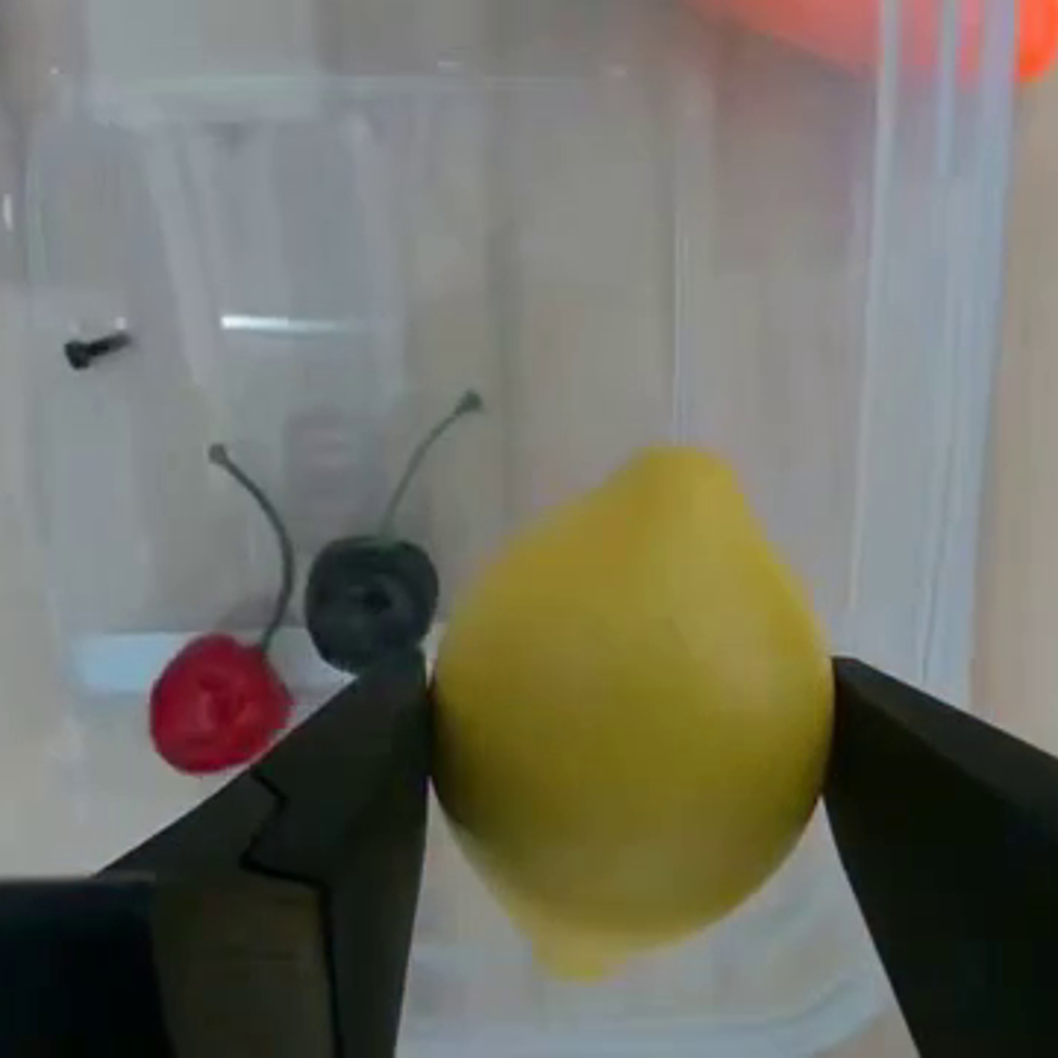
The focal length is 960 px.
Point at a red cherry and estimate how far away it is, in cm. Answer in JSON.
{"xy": [221, 695], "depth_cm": 17.6}
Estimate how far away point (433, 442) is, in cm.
18.5
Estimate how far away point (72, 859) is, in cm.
20.0
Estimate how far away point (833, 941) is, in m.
0.21
